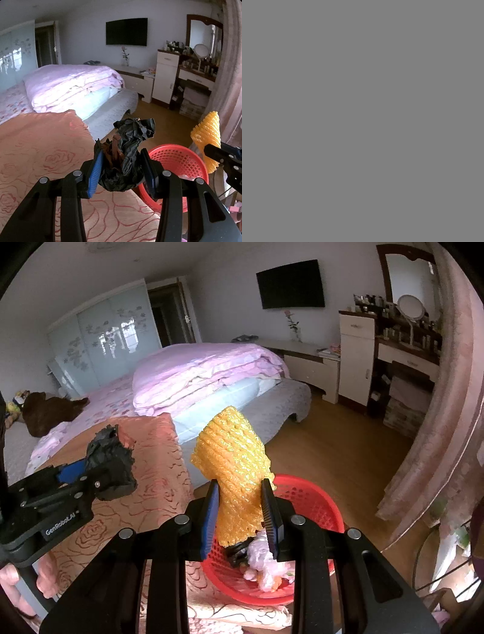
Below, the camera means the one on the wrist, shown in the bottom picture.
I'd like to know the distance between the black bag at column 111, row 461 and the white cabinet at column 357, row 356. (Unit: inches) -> 56.5 inches
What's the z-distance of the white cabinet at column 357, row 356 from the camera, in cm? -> 102.7 centimeters
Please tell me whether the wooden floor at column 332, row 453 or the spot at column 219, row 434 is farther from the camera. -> The wooden floor at column 332, row 453
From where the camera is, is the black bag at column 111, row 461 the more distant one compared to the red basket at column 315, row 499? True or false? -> False
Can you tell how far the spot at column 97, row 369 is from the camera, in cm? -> 266.4 centimeters
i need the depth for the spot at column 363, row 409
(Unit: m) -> 1.223 meters
